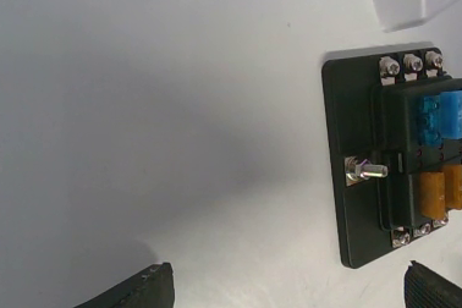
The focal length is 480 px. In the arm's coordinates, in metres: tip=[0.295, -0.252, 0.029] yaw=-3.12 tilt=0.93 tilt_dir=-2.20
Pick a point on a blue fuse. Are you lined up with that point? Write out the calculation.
Blue fuse: pixel (451, 100)
Spot straight below the gripper: (227, 253)
Offset right in the picture: about 0.086 m
Offset up in the picture: about 0.054 m
Picture right, in the arm's axes = (cos(yaw), sin(yaw)) = (cos(-3.12), sin(-3.12)) = (-1.000, -0.022)
Picture up, in the arm's axes = (-sin(yaw), cos(yaw)) = (0.022, -1.000)
Move = offset right * picture right + offset up * picture up = 0.086 * (-1.000, -0.022) + 0.054 * (0.022, -1.000) = (-0.085, -0.056) m
Target = tip + move = (0.295, -0.252) + (-0.085, -0.056) = (0.210, -0.308) m
Distance to move = sqrt((-0.085)^2 + (-0.056)^2) = 0.102 m
Lined up (within 0.02 m)? 0.102 >= 0.02, so no
